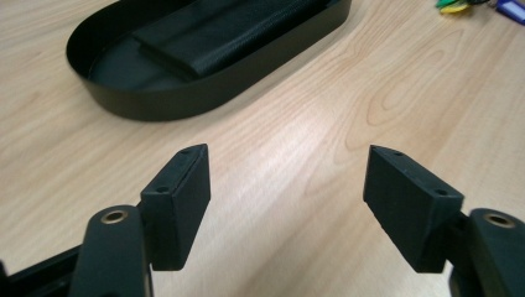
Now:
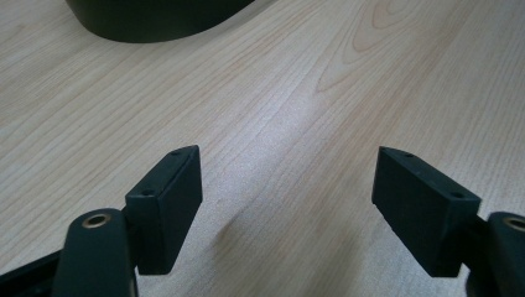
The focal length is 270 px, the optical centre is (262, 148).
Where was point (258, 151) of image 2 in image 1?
[241, 258]
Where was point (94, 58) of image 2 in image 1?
[98, 135]
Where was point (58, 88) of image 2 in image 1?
[60, 166]
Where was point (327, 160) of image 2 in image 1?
[308, 276]
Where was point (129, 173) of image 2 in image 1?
hidden
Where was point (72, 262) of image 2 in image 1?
on the gripper
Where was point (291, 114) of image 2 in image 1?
[278, 218]
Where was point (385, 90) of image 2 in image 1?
hidden
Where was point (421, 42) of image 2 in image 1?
[412, 145]
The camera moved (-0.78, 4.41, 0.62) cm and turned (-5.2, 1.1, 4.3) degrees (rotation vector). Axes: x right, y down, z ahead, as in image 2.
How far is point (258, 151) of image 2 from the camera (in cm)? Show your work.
In image 1: (241, 258)
Lens distortion: small
Without the rotation = (241, 258) rotated by (5.2, -1.1, -4.3) degrees = (244, 232)
Shift in y = 232 - 151 = 81 px
Pixels from centre = 232 - 148 = 84 px
Depth = (focal length * move down - pixels from centre * move ahead) / shift = (270 * 4.41 - 84 * 0.62) / 81 = (1190.7 - 52.08) / 81 = 1138.62 / 81 = 14.1 cm
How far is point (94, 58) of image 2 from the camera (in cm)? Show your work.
In image 1: (98, 135)
Lens distortion: small
Without the rotation = (98, 135) rotated by (5.2, -1.1, -4.3) degrees = (88, 123)
Shift in y = 123 - 58 = 65 px
Pixels from centre = 123 - 148 = -25 px
Depth = (focal length * move down - pixels from centre * move ahead) / shift = (270 * 4.41 - (-25) * 0.62) / 65 = (1190.7 - (-15.5)) / 65 = 1206.2 / 65 = 18.6 cm
